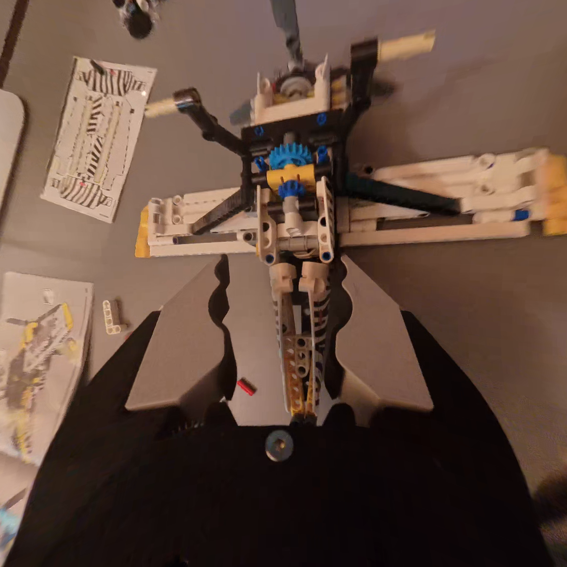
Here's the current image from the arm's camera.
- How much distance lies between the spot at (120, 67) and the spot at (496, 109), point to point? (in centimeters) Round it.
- 31 cm
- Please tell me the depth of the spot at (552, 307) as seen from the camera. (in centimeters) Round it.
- 14 cm
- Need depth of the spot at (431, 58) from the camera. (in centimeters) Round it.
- 16 cm
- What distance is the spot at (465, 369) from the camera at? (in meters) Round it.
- 0.15 m
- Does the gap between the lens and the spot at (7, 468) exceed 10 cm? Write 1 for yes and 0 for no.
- 1
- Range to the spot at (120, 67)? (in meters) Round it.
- 0.22 m
